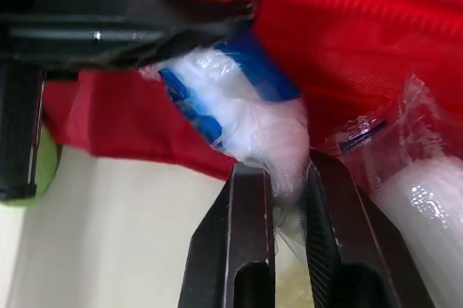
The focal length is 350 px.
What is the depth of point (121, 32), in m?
0.075
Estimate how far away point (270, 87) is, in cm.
7.9
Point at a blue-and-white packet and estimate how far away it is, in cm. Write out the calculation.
Position in the image: (241, 112)
Opposite edges: (198, 50), (305, 180)
Apparent size = √((305 − 198)² + (180 − 50)²) = 168 px
Real size ≈ 3.8 cm
Distance from the camera = focal length × real size ÷ apparent size = 350 × 3.8 ÷ 168 = 7.9 cm
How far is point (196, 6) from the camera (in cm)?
7.4
